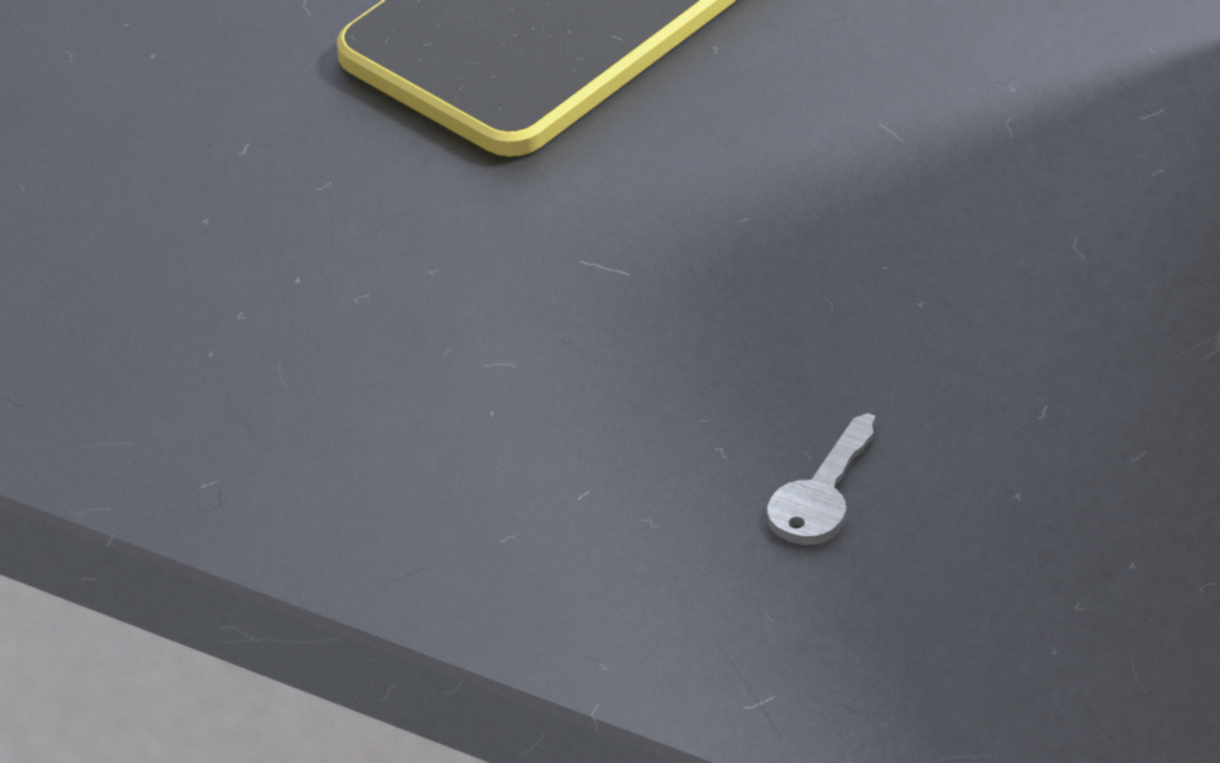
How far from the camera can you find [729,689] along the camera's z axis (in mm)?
939

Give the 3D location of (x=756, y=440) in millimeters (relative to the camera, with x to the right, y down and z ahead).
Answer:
(36, 14, 997)

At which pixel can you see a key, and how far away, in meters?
(820, 492), 0.979 meters

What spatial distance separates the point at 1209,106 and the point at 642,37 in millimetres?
152

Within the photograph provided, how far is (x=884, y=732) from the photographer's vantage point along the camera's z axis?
928 millimetres

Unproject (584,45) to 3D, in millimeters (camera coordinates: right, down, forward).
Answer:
(-7, -90, 1096)

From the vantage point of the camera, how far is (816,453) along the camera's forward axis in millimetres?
993

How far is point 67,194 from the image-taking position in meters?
1.073

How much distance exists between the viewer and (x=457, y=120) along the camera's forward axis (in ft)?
3.538

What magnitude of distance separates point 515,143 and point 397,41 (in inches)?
2.04

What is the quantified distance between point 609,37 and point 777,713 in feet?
0.781

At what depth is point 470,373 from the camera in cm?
101.8

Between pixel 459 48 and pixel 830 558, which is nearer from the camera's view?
pixel 830 558

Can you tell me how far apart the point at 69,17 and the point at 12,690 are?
73.3cm

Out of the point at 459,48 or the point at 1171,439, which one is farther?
the point at 459,48

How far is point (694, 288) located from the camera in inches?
40.82

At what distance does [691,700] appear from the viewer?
937mm
